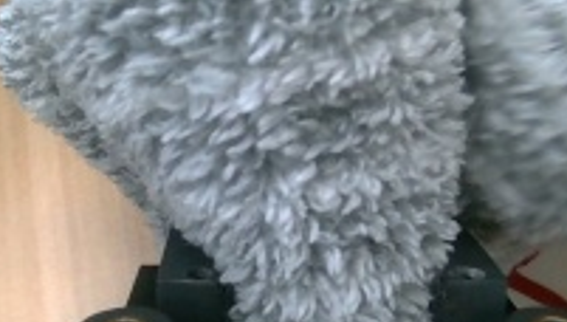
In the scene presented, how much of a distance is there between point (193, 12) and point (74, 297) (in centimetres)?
13.5

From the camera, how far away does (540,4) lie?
78 millimetres

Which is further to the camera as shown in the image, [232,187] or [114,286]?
[114,286]

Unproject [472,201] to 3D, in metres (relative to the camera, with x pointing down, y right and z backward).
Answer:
(0.006, 0.027, -0.088)

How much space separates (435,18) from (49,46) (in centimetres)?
4.9

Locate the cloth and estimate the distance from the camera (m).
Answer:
[291,74], 0.072 m

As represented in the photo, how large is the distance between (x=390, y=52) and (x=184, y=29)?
0.024m

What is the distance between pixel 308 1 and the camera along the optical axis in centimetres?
7.1

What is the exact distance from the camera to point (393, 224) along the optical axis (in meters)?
0.077

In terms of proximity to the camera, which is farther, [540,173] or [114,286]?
[114,286]

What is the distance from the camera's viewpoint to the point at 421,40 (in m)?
0.073

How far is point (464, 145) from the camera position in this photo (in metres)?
0.080

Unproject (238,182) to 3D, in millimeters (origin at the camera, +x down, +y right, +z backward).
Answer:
(3, -6, -77)

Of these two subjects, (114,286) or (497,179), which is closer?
(497,179)

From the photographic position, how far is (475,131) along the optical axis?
0.082 m

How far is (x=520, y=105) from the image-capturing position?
0.078 meters

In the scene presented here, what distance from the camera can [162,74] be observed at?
0.248 ft
